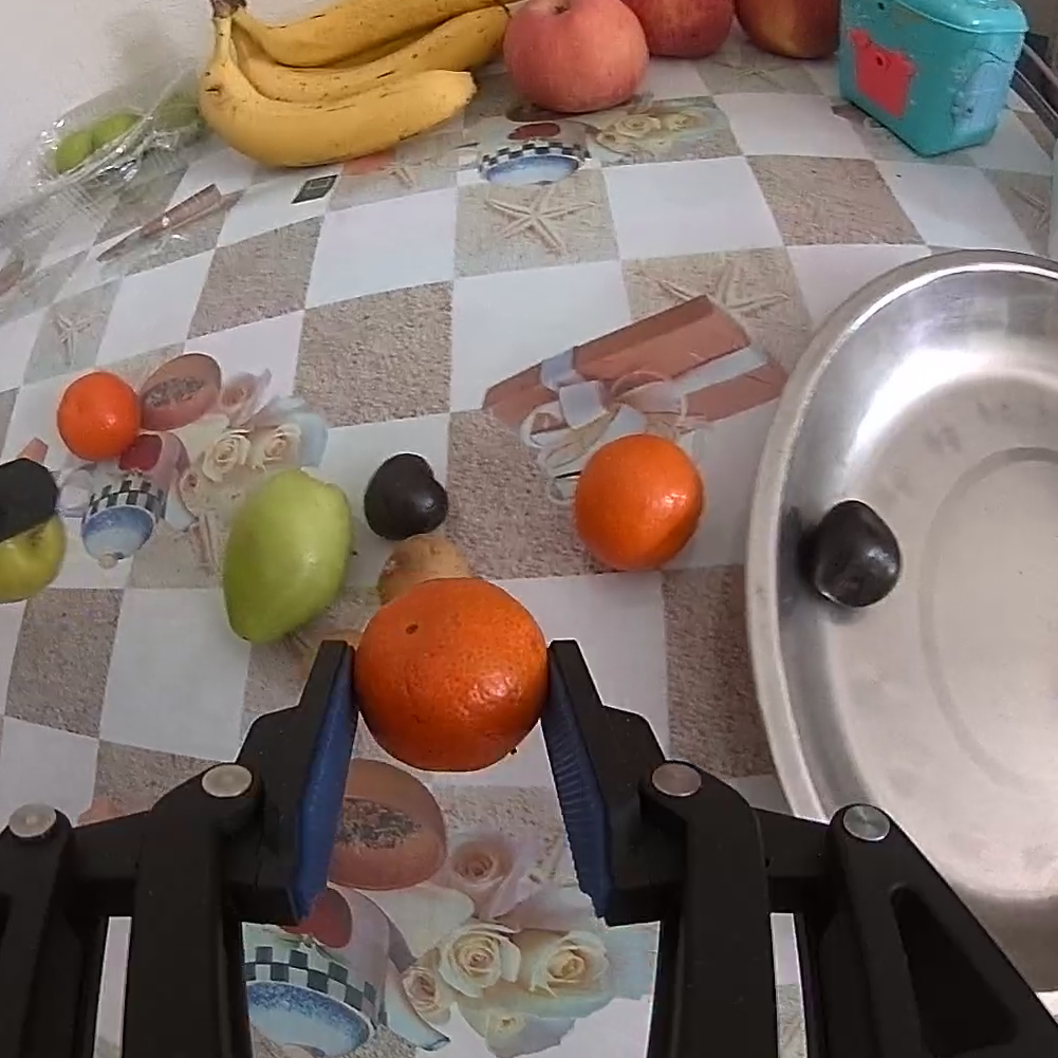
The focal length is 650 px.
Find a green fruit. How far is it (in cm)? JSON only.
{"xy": [289, 541], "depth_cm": 18.0}
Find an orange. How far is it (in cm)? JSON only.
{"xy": [447, 670], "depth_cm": 9.5}
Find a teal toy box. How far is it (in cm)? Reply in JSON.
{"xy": [899, 59], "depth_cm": 18.2}
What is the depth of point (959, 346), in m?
0.163
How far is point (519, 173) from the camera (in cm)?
26.5
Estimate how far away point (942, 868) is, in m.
0.112
